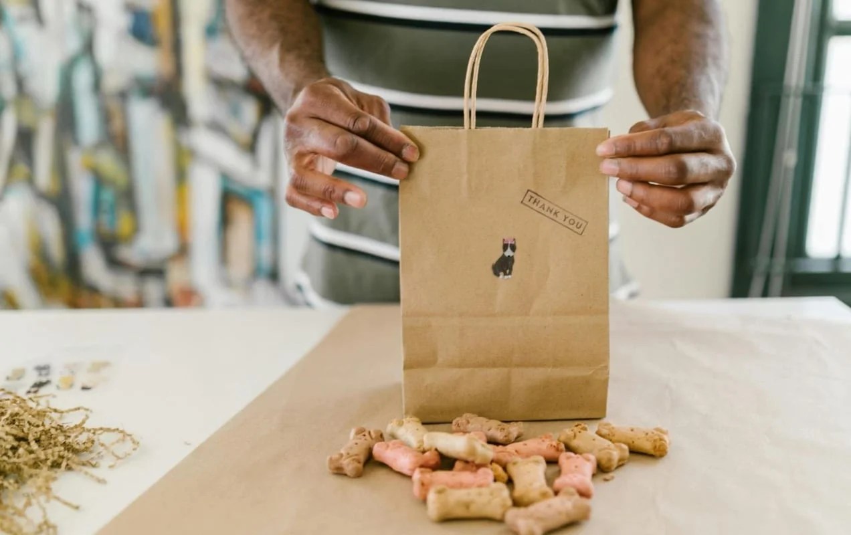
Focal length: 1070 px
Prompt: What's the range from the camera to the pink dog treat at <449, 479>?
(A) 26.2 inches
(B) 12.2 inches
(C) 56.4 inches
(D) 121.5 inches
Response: A

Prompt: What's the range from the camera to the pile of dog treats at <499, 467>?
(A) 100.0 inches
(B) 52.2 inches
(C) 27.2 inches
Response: C

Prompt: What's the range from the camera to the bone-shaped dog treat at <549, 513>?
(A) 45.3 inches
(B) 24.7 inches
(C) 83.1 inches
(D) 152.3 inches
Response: B

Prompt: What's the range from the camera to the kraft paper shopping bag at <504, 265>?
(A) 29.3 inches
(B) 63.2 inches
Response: A

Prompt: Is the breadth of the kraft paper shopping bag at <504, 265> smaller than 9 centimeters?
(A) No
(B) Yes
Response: A

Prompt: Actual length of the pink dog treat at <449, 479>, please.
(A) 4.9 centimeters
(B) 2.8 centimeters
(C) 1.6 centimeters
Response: A

